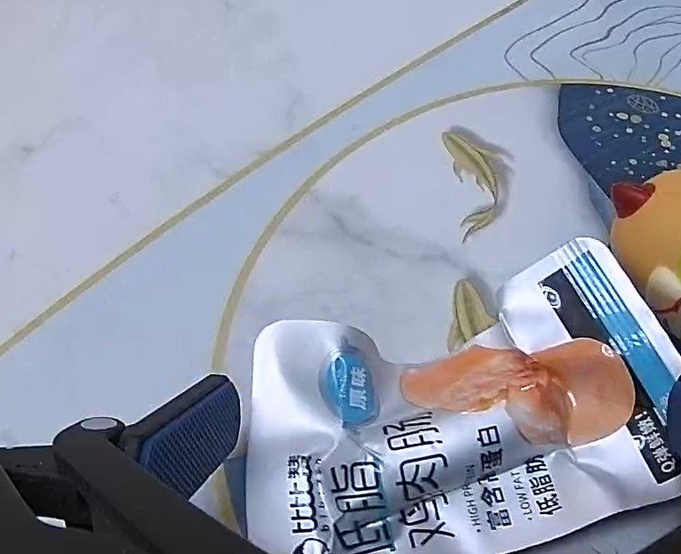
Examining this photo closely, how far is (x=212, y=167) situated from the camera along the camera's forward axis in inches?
9.58

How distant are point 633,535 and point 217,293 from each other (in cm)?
13.8

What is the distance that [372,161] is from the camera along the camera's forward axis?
235 millimetres

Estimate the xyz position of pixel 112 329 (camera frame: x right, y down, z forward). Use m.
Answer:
(-0.073, 0.017, 0.203)

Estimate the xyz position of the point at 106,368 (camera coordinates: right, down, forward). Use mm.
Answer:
(-72, 28, 195)

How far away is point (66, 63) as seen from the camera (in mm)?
306

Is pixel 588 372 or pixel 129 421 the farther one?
pixel 129 421

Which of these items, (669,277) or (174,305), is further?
(174,305)

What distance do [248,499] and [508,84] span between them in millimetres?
188

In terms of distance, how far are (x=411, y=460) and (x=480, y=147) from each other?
12.9 cm

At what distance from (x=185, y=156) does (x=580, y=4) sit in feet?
0.65

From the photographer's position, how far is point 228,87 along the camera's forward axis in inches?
10.78

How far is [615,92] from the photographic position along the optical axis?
0.807 feet

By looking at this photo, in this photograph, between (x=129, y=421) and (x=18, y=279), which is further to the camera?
(x=18, y=279)

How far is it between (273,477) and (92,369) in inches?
3.01

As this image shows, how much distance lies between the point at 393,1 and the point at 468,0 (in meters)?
0.04

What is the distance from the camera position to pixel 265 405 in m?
0.16

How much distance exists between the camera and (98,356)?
0.20 metres

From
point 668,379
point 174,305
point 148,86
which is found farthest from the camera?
point 148,86

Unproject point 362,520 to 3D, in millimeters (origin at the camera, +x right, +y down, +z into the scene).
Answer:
(3, 55, 145)

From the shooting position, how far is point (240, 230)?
0.22 metres

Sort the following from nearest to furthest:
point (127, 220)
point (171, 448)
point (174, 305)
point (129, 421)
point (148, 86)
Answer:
point (171, 448) < point (129, 421) < point (174, 305) < point (127, 220) < point (148, 86)

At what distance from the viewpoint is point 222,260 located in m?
0.21
